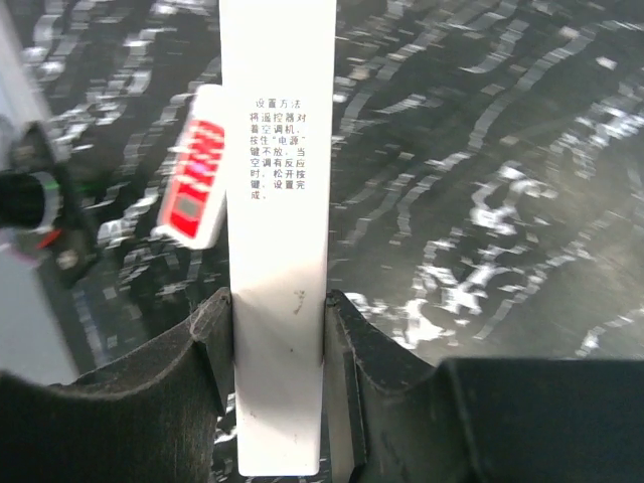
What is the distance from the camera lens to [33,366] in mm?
511

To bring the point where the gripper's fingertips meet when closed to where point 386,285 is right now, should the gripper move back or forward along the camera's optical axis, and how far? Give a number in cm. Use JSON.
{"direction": "forward", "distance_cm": 15.6}

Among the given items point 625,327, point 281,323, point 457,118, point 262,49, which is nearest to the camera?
point 262,49

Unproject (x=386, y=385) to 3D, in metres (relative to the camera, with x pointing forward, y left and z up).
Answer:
(0.065, -0.010, -0.021)

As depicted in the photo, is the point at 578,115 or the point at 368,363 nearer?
the point at 368,363

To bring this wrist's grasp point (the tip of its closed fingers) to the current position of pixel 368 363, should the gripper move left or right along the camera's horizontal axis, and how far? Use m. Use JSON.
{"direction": "right", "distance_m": 0.023}

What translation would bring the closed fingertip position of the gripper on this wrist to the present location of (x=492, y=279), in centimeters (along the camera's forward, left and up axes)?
(12.5, -12.0, -0.4)

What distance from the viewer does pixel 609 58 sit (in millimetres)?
245

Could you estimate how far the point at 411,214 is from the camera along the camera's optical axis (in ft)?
0.97

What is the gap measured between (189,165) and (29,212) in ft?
0.70

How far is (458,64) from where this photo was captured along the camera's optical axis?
11.05 inches

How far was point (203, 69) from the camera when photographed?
14.88 inches

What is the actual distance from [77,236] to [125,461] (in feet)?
1.54

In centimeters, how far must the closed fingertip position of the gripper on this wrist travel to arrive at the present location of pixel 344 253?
17.4

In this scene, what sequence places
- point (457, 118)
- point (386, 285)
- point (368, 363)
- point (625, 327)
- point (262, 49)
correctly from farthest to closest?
point (386, 285) > point (457, 118) > point (625, 327) > point (262, 49) > point (368, 363)

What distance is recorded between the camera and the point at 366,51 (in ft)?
1.01

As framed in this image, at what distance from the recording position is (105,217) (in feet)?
1.46

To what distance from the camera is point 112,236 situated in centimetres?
43.9

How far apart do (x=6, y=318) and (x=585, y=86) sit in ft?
2.15

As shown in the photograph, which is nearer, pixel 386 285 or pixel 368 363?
pixel 368 363

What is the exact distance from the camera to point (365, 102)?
31.0 centimetres

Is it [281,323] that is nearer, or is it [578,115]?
[281,323]

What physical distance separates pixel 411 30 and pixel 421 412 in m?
0.30

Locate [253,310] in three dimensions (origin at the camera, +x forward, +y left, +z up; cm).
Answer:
(12.9, 2.1, -2.1)

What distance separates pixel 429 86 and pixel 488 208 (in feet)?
0.29

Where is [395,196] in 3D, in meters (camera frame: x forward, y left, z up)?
(0.301, -0.050, 0.030)

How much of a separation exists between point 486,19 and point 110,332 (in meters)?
0.43
